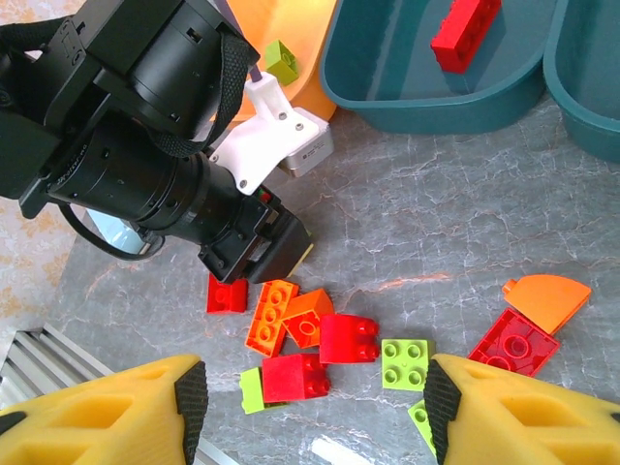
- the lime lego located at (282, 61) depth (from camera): 14.9in
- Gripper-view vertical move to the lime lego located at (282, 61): up
